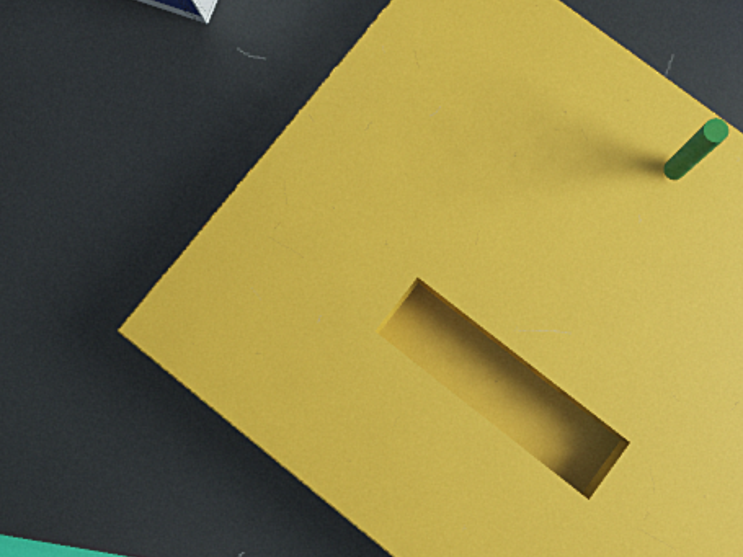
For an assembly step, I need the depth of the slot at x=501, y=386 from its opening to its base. 1.6 cm.
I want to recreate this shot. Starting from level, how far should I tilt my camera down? 83°.
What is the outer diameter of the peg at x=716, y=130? 0.6 cm.
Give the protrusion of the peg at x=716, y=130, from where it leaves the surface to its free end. 4.6 cm.
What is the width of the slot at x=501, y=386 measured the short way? 2.0 cm.
